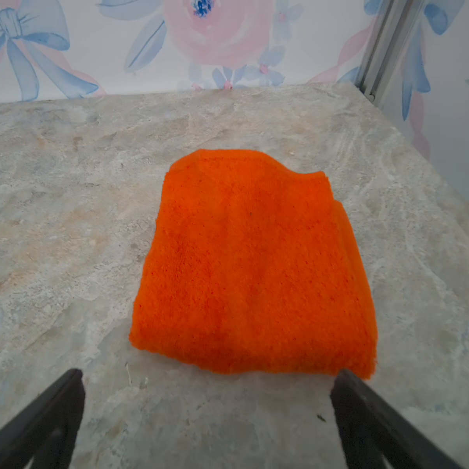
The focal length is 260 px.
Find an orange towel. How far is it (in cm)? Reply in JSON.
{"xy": [254, 264], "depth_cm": 15.3}
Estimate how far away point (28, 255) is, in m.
0.21
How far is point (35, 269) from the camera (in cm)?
19.8
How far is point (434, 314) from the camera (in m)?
0.17
